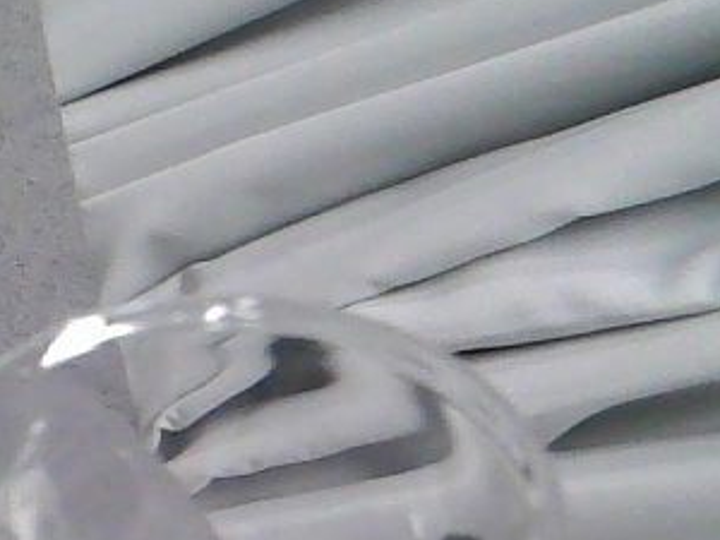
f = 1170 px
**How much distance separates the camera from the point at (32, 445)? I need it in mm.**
Roughly 101 millimetres.

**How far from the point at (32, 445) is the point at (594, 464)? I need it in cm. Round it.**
roughly 47 centimetres

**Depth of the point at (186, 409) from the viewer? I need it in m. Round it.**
Close to 0.11 metres.

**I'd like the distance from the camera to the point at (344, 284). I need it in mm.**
Close to 566 millimetres.

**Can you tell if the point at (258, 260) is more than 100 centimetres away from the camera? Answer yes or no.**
No.

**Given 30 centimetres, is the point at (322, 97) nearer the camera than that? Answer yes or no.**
No.

